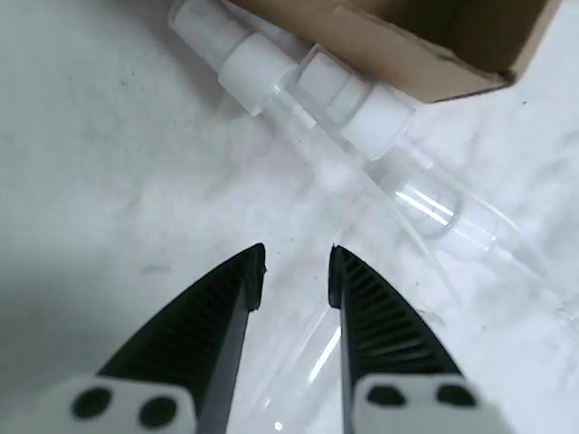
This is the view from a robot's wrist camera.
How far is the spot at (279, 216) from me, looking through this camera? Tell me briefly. Seen from the camera, the spot at (279, 216) lies at a depth of 17.2 cm.
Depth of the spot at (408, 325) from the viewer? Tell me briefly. In this image, the depth of the spot at (408, 325) is roughly 10.0 cm.
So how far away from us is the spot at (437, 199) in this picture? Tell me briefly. The spot at (437, 199) sits 16.9 cm from the camera.
